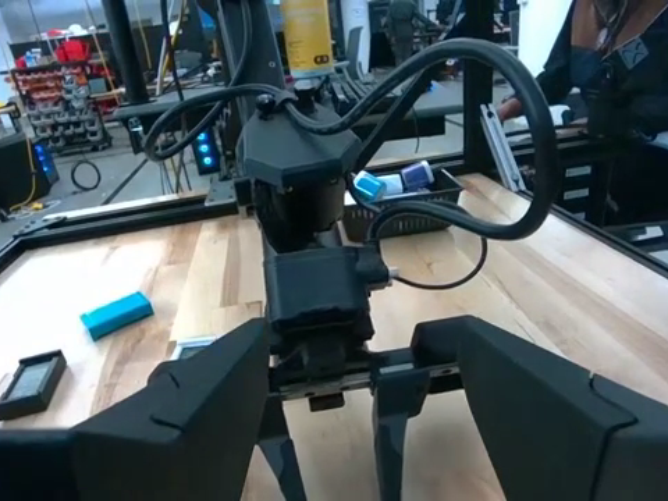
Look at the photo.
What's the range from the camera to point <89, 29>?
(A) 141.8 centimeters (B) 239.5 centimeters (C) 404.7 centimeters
(C)

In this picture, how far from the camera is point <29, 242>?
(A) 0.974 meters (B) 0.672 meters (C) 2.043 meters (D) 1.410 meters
(B)

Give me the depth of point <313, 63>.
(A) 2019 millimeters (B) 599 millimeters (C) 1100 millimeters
(C)

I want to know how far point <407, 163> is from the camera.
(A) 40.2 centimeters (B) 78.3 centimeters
(B)

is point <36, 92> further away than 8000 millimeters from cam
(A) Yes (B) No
(B)

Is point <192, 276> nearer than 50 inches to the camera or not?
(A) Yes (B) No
(A)

